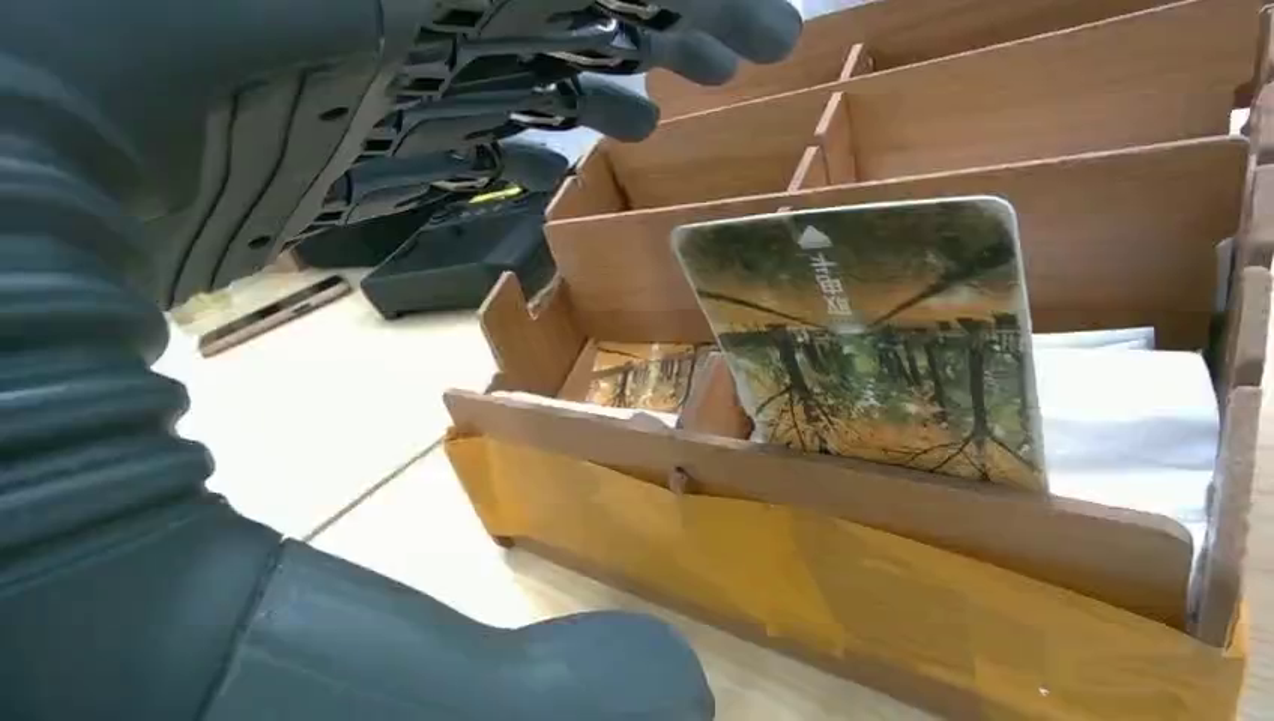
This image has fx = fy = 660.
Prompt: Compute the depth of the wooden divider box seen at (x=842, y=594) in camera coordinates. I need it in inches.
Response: around 5.8in

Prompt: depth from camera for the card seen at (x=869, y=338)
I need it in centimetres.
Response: around 10.7cm

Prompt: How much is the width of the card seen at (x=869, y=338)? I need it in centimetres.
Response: around 5.3cm

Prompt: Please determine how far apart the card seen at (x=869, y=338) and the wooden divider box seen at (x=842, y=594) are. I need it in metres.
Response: around 0.070m

